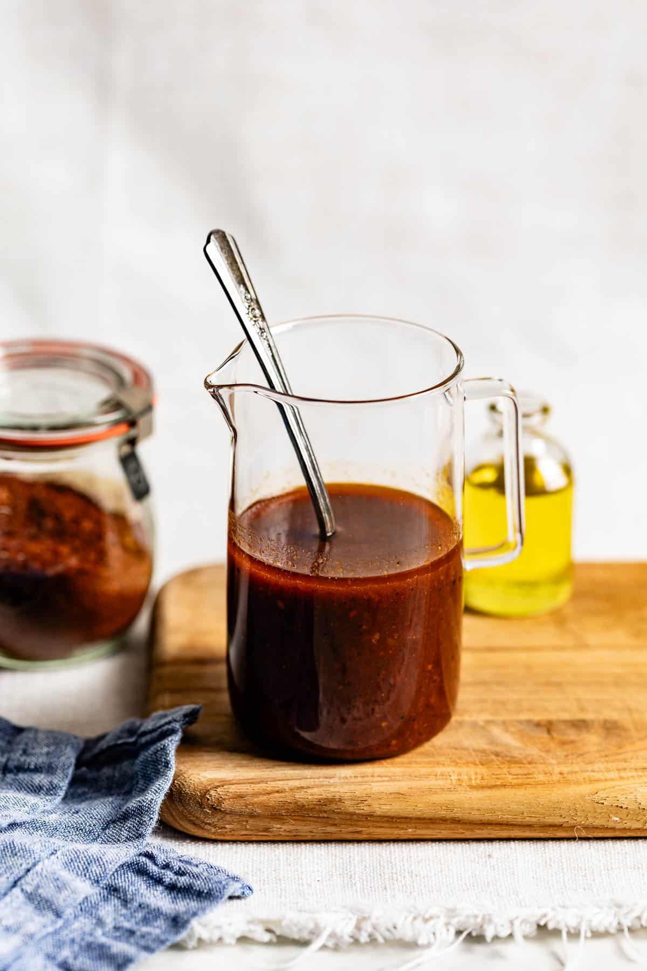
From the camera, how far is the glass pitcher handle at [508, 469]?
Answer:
31.9 in or so.
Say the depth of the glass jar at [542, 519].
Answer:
The glass jar at [542, 519] sits about 34.7 in away.
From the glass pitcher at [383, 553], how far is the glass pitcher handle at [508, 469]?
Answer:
The distance is about 3.4 in.
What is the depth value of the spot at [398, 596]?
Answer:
Close to 29.4 in.
